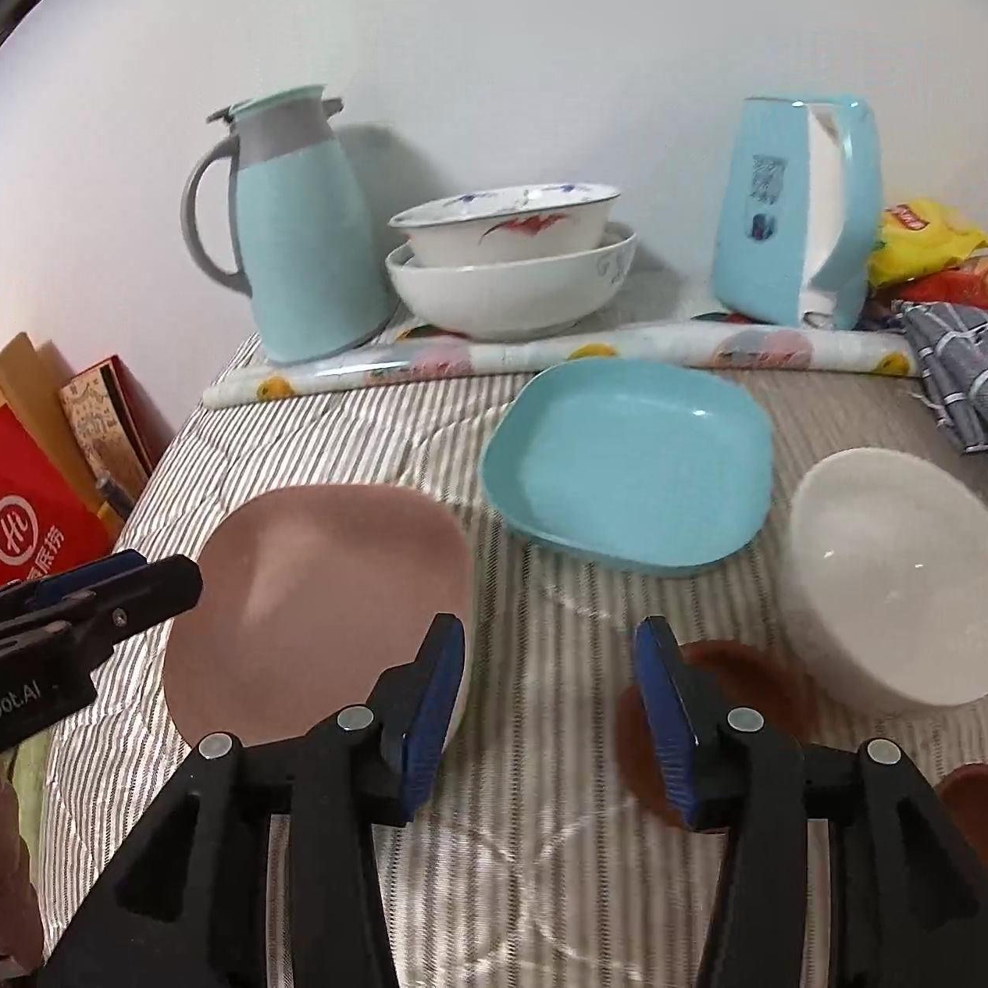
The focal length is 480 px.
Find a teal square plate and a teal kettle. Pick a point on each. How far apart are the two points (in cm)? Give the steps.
Teal square plate: at (620, 464), depth ≈ 26.0 cm
Teal kettle: at (299, 224), depth ≈ 28.6 cm
Difference in the image plane ≈ 30.1 cm
Depth difference = 28.6 − 26.0 = 2.6 cm
Distance = √(difference in the image plane² + depth difference²) = √(30.1² + 2.6²) = 30.2 cm
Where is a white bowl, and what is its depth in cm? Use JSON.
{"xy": [902, 605], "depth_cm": 19.2}
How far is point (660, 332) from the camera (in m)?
0.312
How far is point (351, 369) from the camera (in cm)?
32.2
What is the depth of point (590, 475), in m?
0.255
